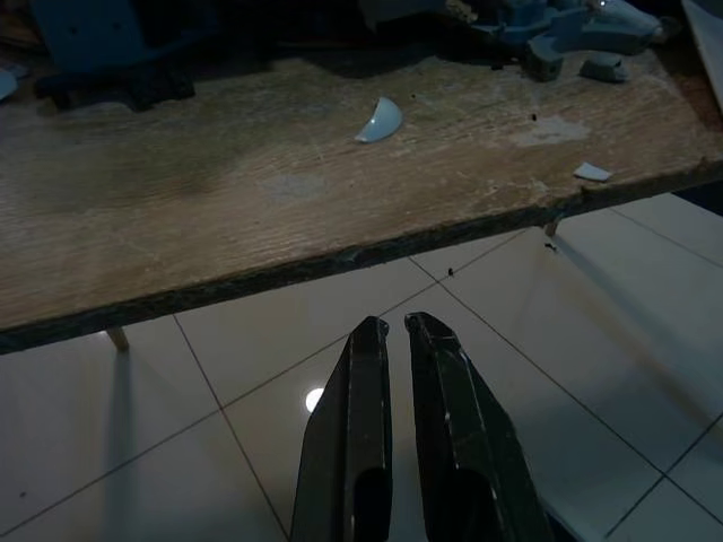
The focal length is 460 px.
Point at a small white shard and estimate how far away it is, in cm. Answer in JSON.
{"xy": [589, 172], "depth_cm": 16.0}
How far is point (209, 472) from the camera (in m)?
0.80
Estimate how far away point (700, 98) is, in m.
0.19
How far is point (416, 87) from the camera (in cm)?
21.0
